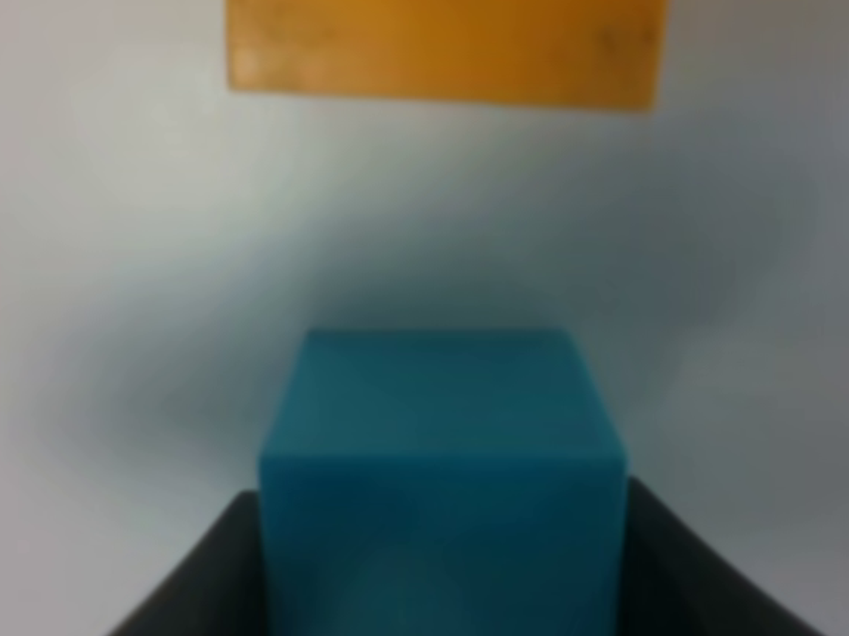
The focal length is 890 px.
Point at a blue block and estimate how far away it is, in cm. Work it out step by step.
Location: (445, 468)
Edge pixels: (262, 493), (625, 493)
Size in pixels = 625 − 262 = 363 px
Physical size ≈ 4.0 cm
Depth = focal length × physical size ÷ size in pixels = 890 × 4.0 ÷ 363 = 9.8 cm
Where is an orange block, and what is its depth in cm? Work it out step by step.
Location: (504, 25)
Edge pixels: (228, 28), (662, 28)
Size in pixels = 662 − 228 = 434 px
Physical size ≈ 4.7 cm
Depth = focal length × physical size ÷ size in pixels = 890 × 4.7 ÷ 434 = 9.6 cm
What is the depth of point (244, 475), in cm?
13.2
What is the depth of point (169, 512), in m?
0.134
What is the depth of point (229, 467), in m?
0.131
